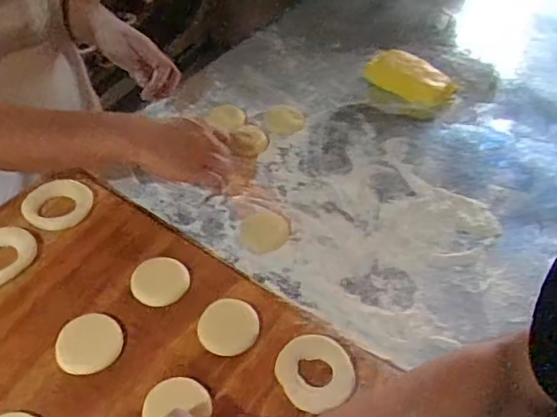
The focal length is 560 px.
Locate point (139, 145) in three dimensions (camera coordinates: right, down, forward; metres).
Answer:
(-0.166, -0.075, 0.672)

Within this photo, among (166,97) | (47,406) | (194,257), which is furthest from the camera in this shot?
(166,97)

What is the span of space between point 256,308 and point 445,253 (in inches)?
10.57

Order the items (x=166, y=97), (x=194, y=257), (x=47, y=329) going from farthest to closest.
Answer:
(x=166, y=97), (x=194, y=257), (x=47, y=329)

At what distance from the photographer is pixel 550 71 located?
1038mm

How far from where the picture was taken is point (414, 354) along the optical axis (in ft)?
2.065

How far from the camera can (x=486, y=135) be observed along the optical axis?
0.899 meters

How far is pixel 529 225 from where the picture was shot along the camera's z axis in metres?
0.769

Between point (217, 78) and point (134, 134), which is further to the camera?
point (217, 78)

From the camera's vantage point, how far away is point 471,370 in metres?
0.454

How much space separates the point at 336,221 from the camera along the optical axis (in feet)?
2.505

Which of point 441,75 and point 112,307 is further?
point 441,75

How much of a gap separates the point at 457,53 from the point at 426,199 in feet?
1.257

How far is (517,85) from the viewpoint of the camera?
1001mm

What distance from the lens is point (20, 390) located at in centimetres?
55.4

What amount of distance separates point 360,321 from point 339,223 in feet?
0.502

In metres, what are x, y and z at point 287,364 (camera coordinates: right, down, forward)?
(0.009, 0.164, 0.589)

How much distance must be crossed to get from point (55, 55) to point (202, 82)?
0.231m

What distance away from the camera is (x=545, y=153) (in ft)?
2.867

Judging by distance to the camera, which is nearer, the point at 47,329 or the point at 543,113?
the point at 47,329

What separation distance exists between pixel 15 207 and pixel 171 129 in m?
0.226

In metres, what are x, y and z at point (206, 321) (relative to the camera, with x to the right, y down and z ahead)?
(-0.078, 0.123, 0.610)

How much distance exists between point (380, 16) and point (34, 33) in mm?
636
